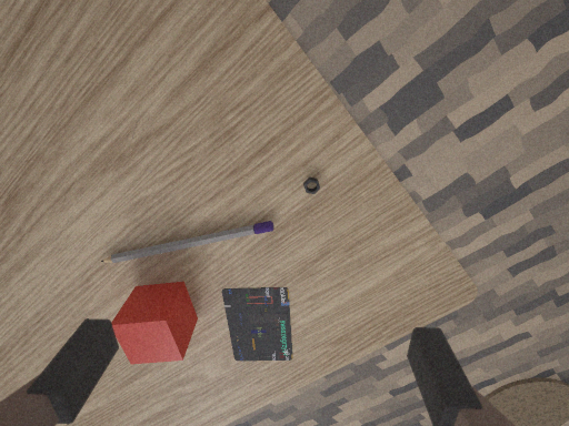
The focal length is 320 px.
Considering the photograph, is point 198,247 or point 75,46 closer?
point 75,46

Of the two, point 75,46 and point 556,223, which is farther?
point 556,223

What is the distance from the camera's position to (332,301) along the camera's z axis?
0.26m

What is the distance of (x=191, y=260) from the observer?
0.808 ft

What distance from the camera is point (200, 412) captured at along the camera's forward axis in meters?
0.34

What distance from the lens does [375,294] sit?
257mm

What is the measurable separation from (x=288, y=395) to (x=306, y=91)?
0.29m

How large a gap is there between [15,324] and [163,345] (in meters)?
0.16

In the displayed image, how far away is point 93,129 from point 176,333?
14.9 centimetres

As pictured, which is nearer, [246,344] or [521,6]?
[521,6]

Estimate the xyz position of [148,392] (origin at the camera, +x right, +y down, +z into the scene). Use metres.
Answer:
(-0.138, 0.181, 0.325)

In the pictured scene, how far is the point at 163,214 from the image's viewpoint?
22.8 cm

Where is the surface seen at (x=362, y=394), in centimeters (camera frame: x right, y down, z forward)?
(7.7, 18.0, 31.7)

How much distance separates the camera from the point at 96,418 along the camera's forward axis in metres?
0.35

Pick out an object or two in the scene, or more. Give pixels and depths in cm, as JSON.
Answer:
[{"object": "pencil", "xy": [191, 242], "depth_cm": 23.0}, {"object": "coaster", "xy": [532, 402], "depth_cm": 30.9}, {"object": "nut", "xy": [311, 190], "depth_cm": 21.3}, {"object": "card", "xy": [259, 323], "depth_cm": 27.4}, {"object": "cube", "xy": [156, 323], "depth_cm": 22.1}]

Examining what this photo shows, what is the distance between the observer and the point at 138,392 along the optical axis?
0.33 metres

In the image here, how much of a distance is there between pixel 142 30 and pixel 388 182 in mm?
170

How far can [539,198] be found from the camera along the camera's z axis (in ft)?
0.70
